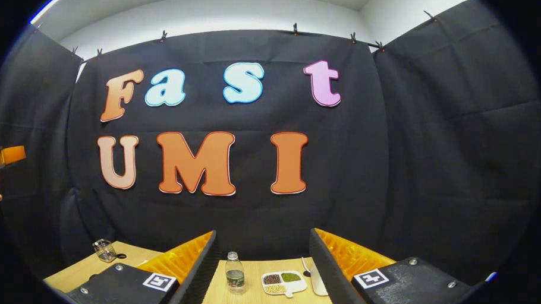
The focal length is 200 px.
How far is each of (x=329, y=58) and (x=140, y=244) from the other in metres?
1.56

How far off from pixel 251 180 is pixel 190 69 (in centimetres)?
70.1

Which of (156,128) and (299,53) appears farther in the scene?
(299,53)

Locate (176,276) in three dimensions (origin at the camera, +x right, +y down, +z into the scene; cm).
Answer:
(-5.0, 7.8, 7.3)

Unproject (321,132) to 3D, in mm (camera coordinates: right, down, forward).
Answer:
(238, -104, 866)

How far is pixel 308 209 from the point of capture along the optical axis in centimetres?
84.2

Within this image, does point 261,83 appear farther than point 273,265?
Yes

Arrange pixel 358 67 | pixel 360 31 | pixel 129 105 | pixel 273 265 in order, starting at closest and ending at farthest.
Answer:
pixel 273 265 → pixel 129 105 → pixel 358 67 → pixel 360 31

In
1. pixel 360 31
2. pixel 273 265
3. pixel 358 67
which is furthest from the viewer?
pixel 360 31

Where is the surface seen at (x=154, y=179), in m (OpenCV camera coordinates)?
(-0.532, 0.148, 0.759)

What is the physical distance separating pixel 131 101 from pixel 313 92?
942 mm

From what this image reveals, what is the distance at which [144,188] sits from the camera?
0.75 m

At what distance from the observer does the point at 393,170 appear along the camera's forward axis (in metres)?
0.85

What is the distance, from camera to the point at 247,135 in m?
0.82

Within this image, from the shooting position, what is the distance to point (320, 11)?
151.8cm

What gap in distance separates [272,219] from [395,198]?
0.64 metres

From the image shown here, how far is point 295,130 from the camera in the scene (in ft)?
2.78

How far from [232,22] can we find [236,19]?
0.05 metres

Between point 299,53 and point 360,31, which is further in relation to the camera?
point 360,31

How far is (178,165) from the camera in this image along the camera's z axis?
77.0cm

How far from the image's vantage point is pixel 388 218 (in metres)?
0.82

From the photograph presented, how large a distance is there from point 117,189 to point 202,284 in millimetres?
995

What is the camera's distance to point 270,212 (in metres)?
0.82
